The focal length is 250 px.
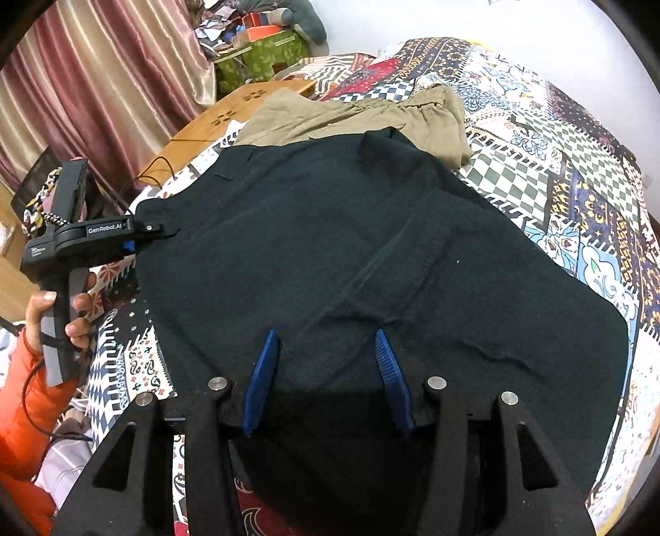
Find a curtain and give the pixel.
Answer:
[83,83]

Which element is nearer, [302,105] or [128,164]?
[302,105]

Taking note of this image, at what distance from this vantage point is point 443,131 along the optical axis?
205 mm

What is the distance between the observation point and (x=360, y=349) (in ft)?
0.376

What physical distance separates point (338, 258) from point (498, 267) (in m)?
0.093

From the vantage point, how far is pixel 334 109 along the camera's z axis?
1.050ft

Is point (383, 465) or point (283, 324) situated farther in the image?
point (283, 324)

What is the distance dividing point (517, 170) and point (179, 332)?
338 millimetres

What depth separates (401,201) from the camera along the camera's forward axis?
0.156m

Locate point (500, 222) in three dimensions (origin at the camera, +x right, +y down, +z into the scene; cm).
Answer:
(10.9, -3.2, 12.6)

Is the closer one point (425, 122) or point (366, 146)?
point (366, 146)

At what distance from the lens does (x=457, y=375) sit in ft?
0.317

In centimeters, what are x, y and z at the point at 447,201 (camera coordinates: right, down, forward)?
(8.0, -4.7, 14.4)

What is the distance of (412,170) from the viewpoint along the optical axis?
0.546ft

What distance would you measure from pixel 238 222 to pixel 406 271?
128 millimetres

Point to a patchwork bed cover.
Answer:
(536,165)

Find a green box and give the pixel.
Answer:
(264, 54)

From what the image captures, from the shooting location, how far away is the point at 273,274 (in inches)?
5.99

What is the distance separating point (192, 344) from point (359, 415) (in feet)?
0.335

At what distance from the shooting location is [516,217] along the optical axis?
0.168 m

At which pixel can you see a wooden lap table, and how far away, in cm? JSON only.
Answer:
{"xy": [199, 130], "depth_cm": 56.3}
